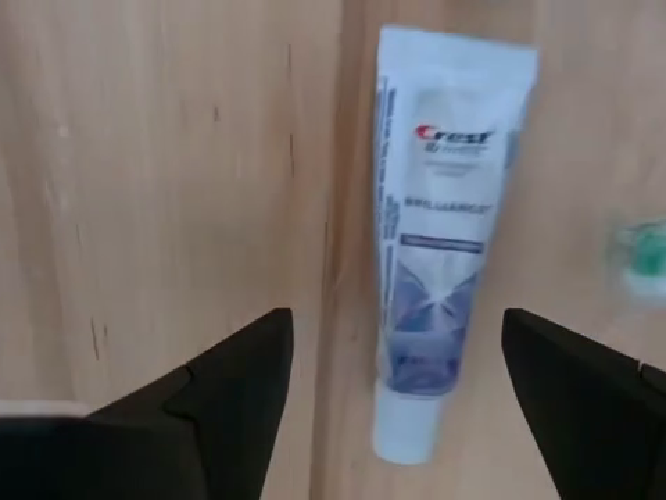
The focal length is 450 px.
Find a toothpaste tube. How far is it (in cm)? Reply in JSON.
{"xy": [457, 81], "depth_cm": 9.9}
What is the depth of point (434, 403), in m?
0.115
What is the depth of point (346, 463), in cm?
13.1
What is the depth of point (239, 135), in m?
0.104
